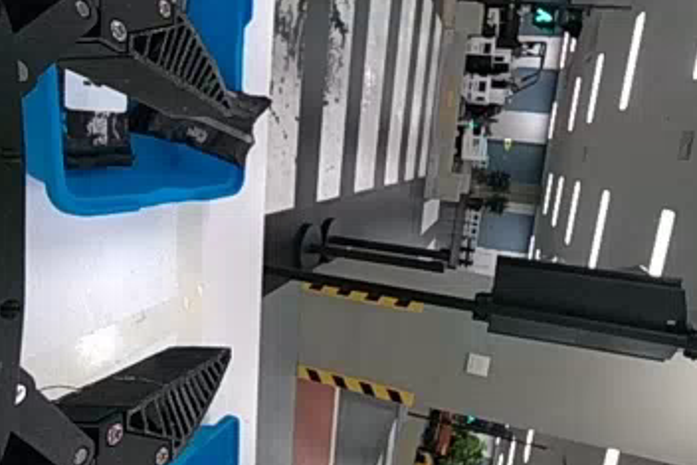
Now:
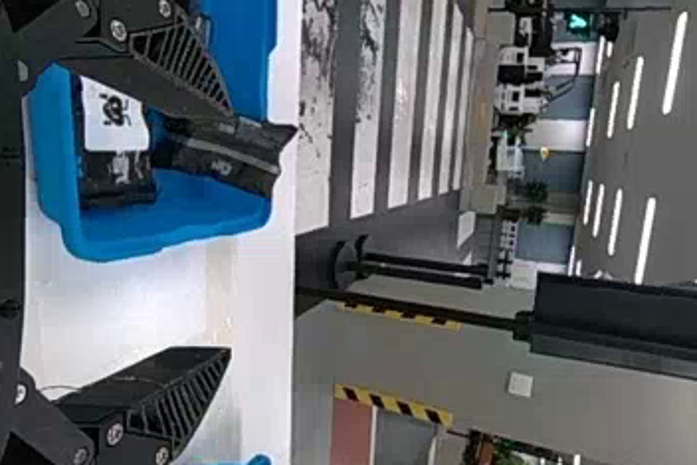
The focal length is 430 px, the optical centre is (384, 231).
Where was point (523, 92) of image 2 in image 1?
[490, 82]
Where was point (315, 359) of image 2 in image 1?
[279, 340]
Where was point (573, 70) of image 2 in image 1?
[538, 63]
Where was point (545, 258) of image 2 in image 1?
[506, 246]
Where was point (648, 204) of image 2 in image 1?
[603, 196]
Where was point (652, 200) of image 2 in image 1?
[606, 192]
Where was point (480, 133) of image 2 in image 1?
[446, 121]
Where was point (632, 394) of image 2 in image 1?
[581, 372]
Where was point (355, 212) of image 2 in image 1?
[321, 195]
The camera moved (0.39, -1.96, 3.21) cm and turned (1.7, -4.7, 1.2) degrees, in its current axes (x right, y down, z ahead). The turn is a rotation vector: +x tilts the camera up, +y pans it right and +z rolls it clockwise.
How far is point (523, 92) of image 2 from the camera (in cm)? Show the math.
Match in image 1: (490, 82)
Lens distortion: small
Without the rotation = (490, 82) rotated by (-1.7, 4.7, -1.2) degrees = (524, 90)
Parallax in y = 90 - 92 = -2 px, too small to triangulate
Depth by eye ≈ 895.6 cm
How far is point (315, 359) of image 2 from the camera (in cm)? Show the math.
Match in image 1: (279, 340)
Lens distortion: small
Without the rotation = (279, 340) rotated by (-1.7, 4.7, -1.2) degrees = (317, 354)
Parallax in y = 354 - 359 = -5 px, too small to triangulate
Depth by eye ≈ 257.3 cm
